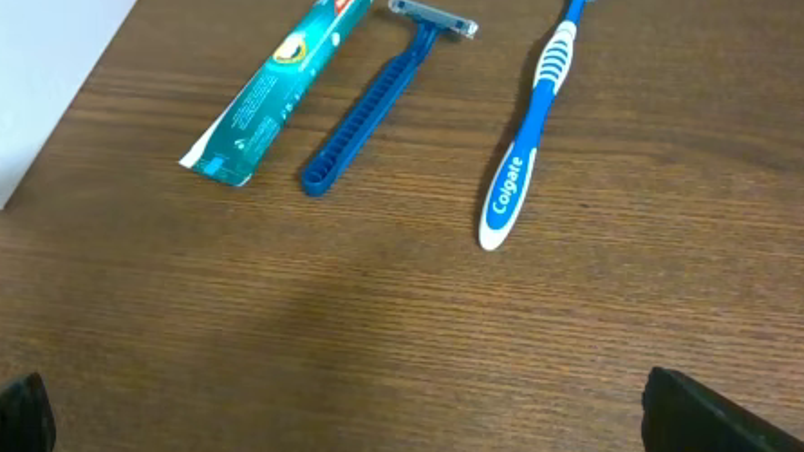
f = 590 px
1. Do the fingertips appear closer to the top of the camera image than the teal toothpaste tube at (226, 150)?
no
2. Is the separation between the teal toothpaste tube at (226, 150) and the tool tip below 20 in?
yes
